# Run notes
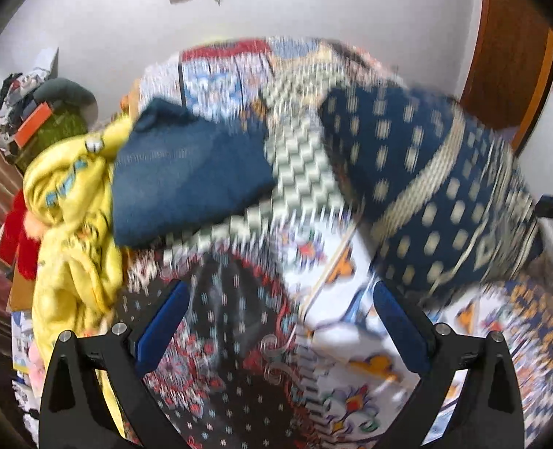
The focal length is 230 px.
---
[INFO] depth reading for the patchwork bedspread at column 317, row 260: 19 cm
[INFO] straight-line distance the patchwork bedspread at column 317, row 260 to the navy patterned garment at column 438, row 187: 11 cm
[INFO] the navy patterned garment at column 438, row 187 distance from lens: 12 cm
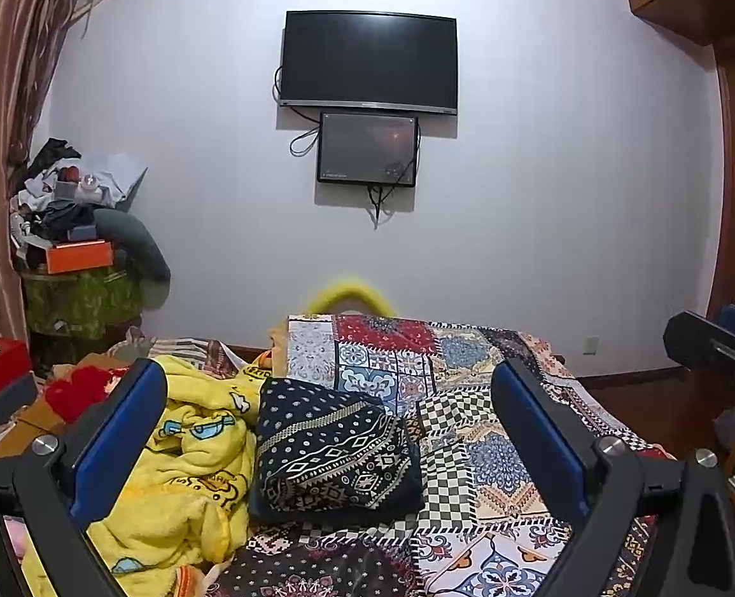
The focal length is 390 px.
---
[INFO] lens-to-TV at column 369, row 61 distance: 134 cm
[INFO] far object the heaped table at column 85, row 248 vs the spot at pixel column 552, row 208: The spot at pixel column 552, row 208
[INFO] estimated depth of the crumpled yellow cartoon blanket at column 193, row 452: 49 cm
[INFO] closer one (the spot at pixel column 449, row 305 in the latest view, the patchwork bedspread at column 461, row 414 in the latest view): The patchwork bedspread at column 461, row 414 in the latest view
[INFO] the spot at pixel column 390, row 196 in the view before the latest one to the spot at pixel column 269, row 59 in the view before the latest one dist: 51 cm
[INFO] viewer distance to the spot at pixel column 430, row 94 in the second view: 139 cm
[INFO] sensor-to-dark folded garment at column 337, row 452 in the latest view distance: 47 cm
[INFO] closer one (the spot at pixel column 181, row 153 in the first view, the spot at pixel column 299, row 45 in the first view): The spot at pixel column 181, row 153 in the first view
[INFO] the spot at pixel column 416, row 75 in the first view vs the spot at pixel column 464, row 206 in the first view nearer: The spot at pixel column 464, row 206 in the first view
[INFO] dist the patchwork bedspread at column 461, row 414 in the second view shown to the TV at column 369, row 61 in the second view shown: 133 cm
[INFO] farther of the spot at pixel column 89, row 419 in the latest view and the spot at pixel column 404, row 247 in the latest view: The spot at pixel column 404, row 247 in the latest view
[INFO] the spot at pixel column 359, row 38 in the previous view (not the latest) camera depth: 101 cm
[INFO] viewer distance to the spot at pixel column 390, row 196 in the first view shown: 14 cm
